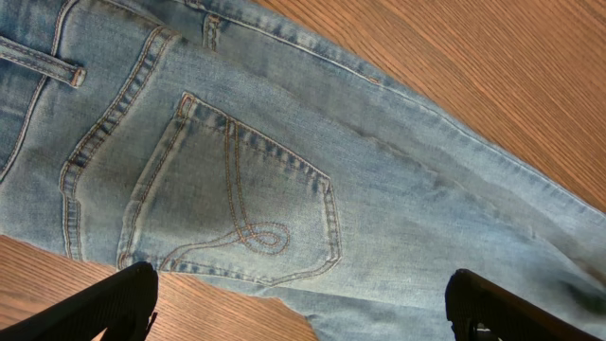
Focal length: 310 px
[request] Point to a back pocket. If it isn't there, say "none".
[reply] (237, 198)
